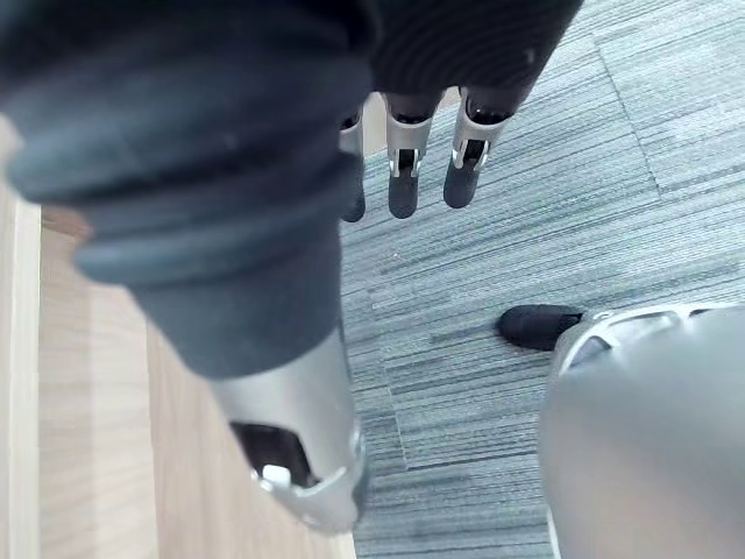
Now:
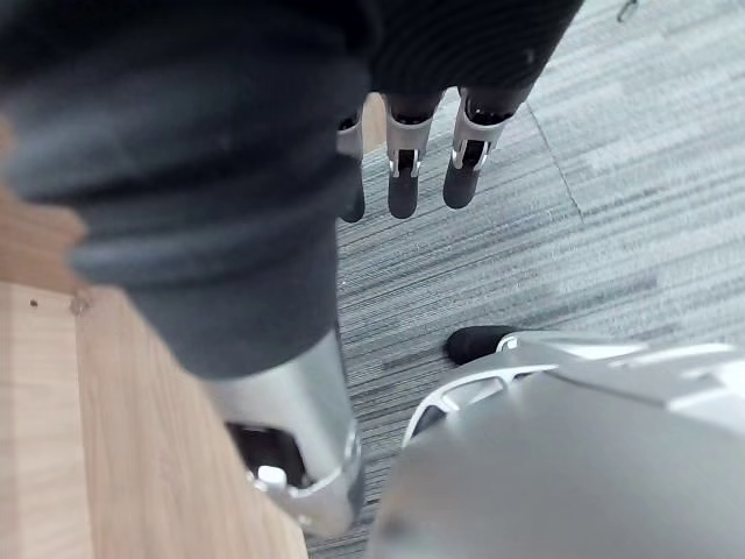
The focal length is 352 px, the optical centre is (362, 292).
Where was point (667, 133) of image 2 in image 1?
out of view
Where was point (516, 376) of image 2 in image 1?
moved
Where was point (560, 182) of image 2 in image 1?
[638, 153]
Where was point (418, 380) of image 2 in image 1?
[466, 356]
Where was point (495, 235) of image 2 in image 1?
[560, 210]
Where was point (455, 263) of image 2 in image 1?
[514, 238]
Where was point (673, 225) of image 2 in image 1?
out of view
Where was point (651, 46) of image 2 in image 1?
out of view
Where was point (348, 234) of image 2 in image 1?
hidden
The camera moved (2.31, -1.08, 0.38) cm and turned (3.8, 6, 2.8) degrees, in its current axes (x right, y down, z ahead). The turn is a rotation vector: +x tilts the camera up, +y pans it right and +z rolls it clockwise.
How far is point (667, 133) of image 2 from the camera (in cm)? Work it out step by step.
Same point in image 1: out of view, so can't triangulate
Depth ≈ 54.1 cm
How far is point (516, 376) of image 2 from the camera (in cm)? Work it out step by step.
Same point in image 1: it moved, so can't triangulate
Depth ≈ 18.6 cm
